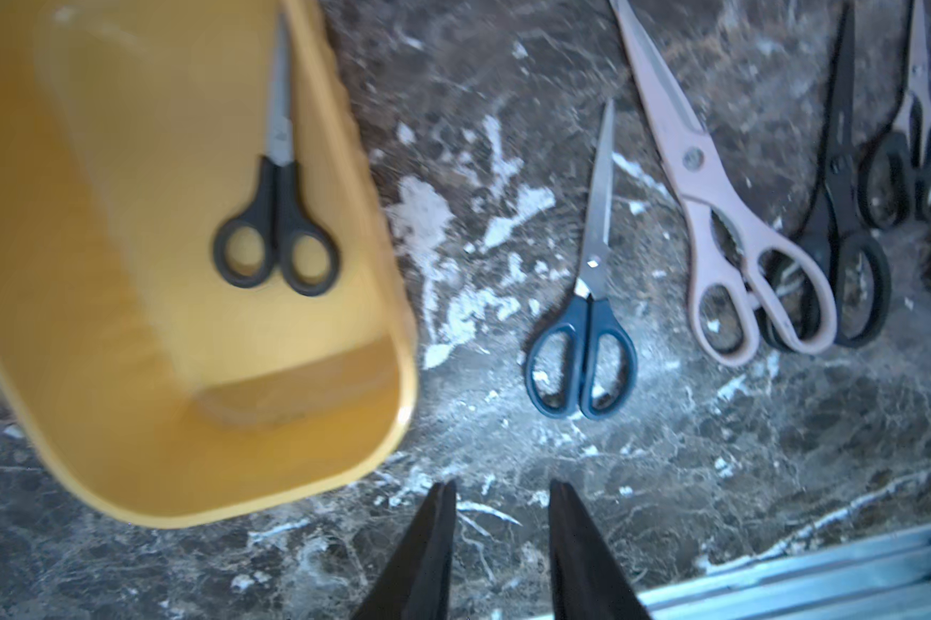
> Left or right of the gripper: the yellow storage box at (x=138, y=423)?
Left
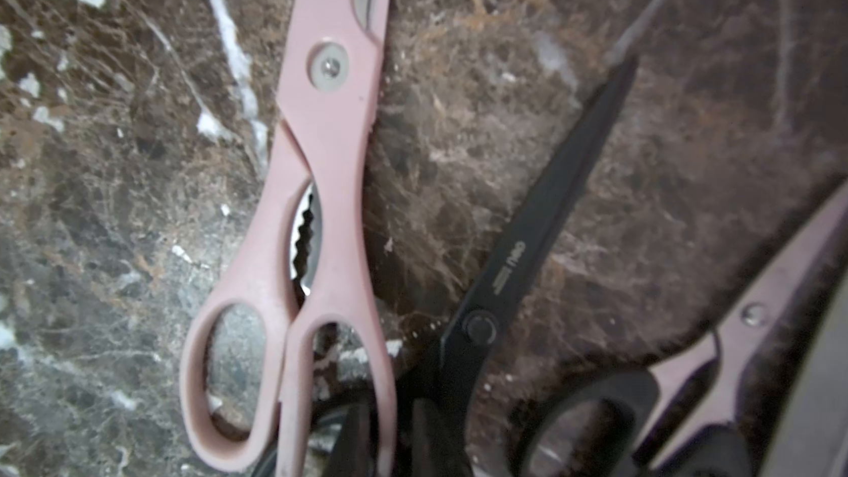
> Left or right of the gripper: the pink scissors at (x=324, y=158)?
Left
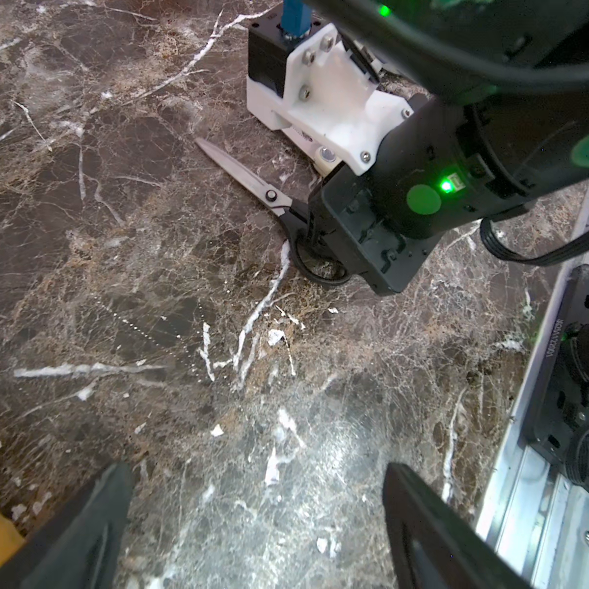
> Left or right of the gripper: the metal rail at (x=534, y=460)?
Right
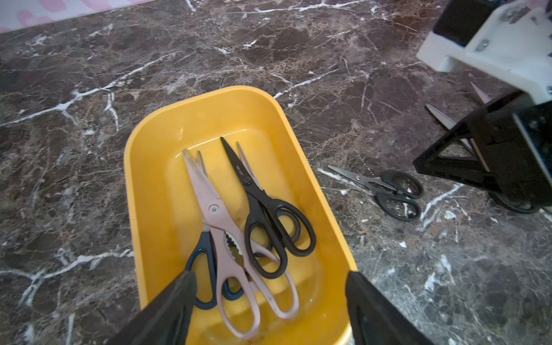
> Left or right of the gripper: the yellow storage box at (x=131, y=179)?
Left
